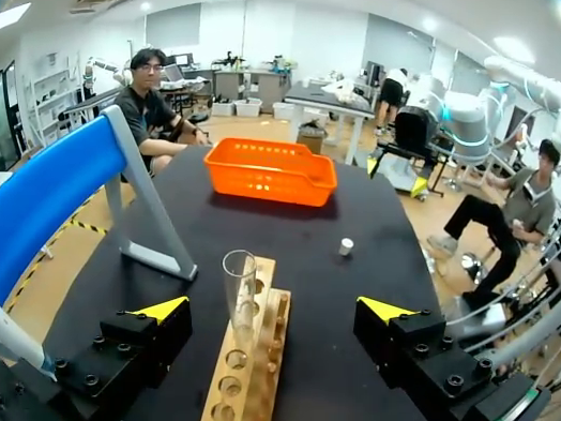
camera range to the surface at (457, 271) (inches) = 54.1
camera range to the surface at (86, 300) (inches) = 10.2
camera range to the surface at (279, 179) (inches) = 18.6
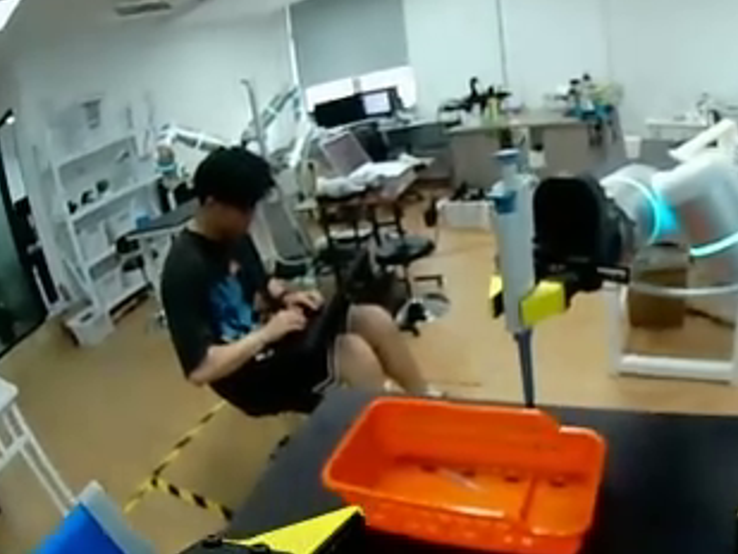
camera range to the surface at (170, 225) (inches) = 122.8
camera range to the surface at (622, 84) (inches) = 166.9
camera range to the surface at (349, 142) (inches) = 108.1
